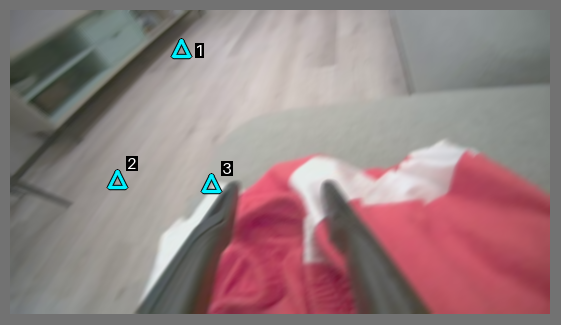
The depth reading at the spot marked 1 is 175 centimeters.
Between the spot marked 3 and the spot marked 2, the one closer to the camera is the spot marked 3.
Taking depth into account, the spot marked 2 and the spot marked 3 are 95 centimeters apart.
